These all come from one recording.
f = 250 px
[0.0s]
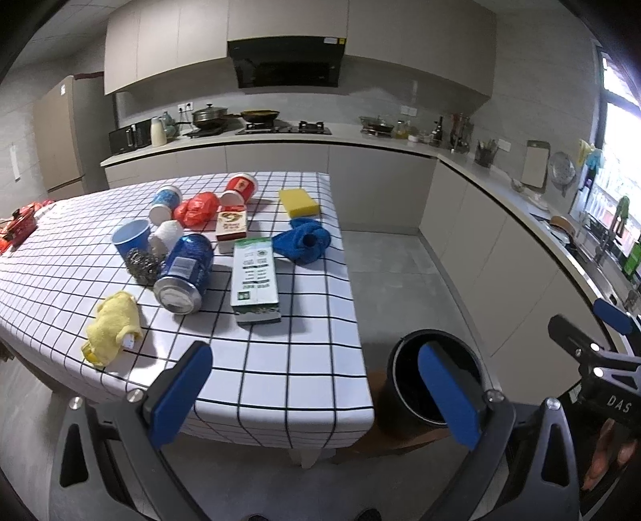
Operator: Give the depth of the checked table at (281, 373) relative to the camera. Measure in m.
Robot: 0.229 metres
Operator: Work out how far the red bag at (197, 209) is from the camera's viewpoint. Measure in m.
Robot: 0.409 metres
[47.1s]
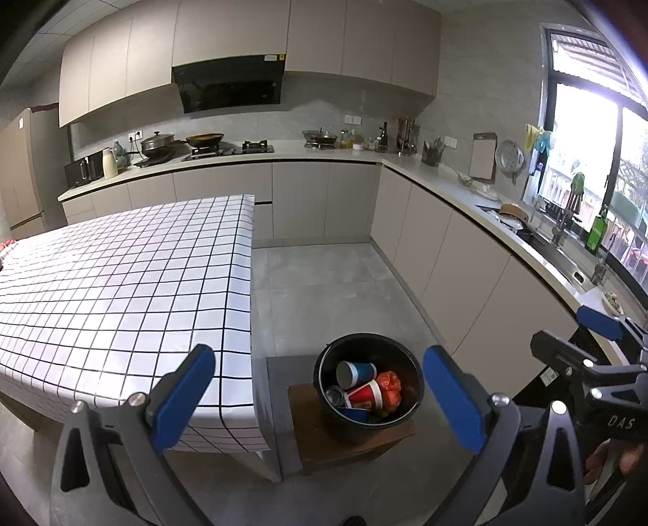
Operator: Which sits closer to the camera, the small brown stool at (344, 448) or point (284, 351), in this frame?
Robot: the small brown stool at (344, 448)
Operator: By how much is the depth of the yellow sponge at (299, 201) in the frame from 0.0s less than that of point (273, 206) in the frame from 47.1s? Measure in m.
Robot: 1.363 metres
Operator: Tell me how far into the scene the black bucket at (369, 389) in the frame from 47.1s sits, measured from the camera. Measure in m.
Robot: 0.503 metres
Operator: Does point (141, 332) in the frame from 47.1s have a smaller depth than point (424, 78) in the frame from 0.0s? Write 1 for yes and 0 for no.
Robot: 1
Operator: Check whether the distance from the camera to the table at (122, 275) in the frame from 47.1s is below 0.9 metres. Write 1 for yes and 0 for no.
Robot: 1
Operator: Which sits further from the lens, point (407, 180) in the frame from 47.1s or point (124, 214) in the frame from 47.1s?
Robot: point (407, 180) in the frame from 47.1s
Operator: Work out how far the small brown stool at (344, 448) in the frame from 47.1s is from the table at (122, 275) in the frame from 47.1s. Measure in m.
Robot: 0.667 metres
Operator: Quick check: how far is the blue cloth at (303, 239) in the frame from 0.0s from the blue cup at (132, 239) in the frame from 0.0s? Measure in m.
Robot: 0.278 metres
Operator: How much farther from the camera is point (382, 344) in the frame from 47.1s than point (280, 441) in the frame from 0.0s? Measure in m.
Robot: 0.324 metres
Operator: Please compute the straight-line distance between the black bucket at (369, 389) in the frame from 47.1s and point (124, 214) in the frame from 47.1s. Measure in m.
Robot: 0.891 metres
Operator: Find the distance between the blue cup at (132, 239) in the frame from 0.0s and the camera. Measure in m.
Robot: 0.315 metres
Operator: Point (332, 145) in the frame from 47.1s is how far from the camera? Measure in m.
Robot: 1.908 metres
